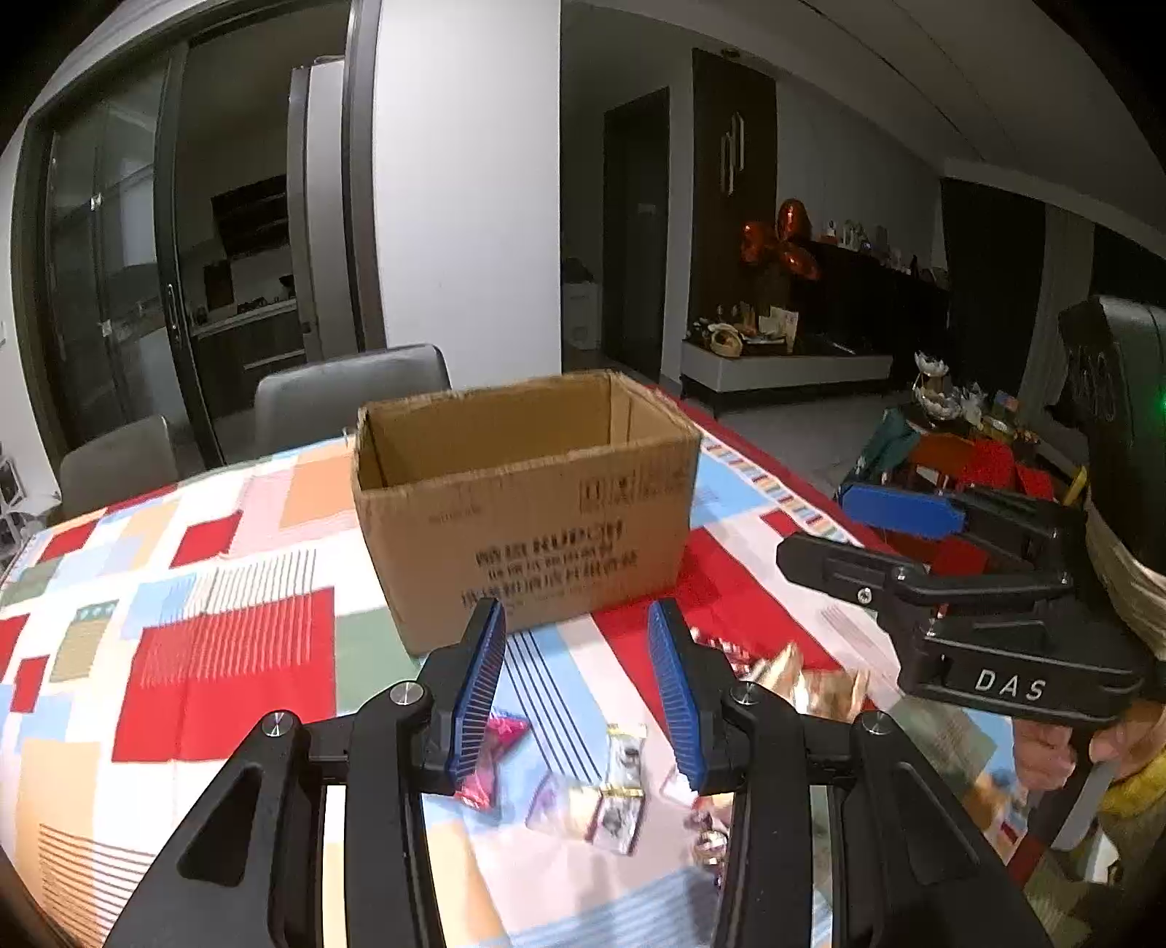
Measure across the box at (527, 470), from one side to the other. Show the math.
Physical size ≈ 20.2 cm
Edge pixels: (507, 386), (563, 618)
Size in the image = sqrt((563 - 507)^2 + (618 - 386)^2) = 239 px
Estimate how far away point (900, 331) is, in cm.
291.5
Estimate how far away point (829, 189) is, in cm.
229.8
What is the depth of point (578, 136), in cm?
276.9
